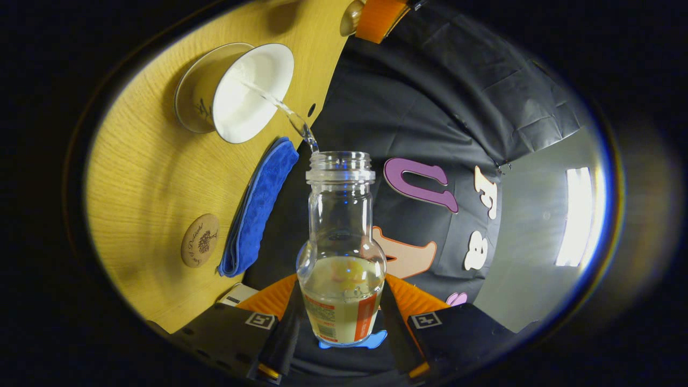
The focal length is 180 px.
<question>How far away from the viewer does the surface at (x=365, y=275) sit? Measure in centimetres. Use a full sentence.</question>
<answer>The surface at (x=365, y=275) sits 8.8 centimetres from the camera.</answer>
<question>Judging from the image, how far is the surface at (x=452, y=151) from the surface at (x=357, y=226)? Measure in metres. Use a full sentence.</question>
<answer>distance from the surface at (x=452, y=151) to the surface at (x=357, y=226) is roughly 0.836 metres</answer>
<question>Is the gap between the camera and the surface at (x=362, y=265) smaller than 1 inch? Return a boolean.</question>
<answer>False</answer>
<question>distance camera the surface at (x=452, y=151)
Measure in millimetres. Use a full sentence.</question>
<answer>The depth of the surface at (x=452, y=151) is 692 millimetres.</answer>
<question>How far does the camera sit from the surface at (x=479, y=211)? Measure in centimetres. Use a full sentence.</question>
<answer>Relative to the camera, the surface at (x=479, y=211) sits at a depth of 69.4 centimetres.</answer>
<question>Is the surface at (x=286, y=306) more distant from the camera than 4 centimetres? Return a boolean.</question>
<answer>True</answer>
